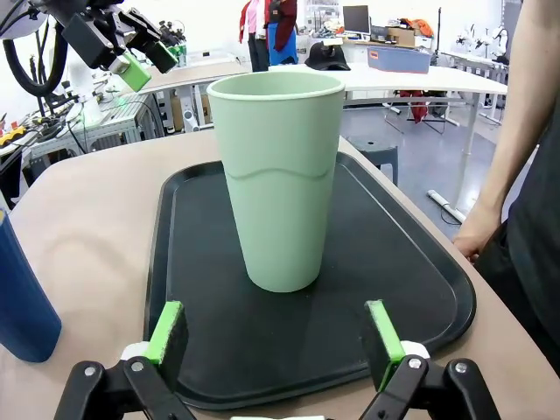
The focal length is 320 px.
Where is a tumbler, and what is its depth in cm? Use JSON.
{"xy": [281, 178], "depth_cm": 18.8}
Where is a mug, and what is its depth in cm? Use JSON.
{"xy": [22, 297], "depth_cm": 17.2}
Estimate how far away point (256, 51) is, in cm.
329.8
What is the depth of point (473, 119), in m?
1.49
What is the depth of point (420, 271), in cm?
26.3
